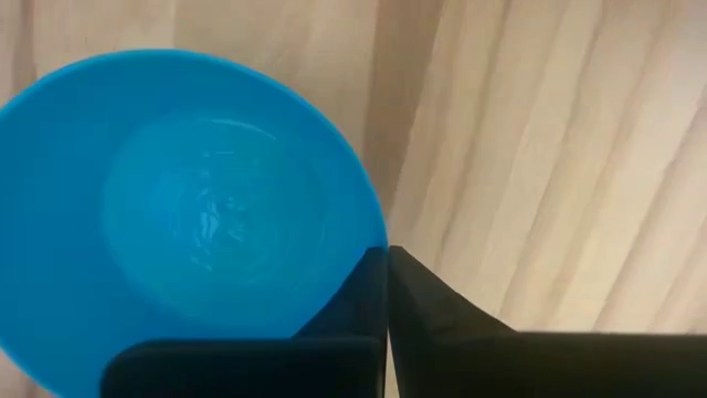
In three-dimensional space, how far apart are the point at [432, 261] and the point at [287, 31] in centimetres? Round it.
about 11 cm
Which has the lower depth value, the point at [201, 325] or the point at [386, 291]?
the point at [386, 291]
quick check: the point at [640, 330] or the point at [601, 33] closer to cam?
the point at [601, 33]
If I drew a straight line from the point at [601, 33] to the point at [386, 291], how long would it be in centimetres? Round it.
about 14 cm
Of the point at [509, 216] and the point at [287, 31], which has the smaller depth?
the point at [287, 31]
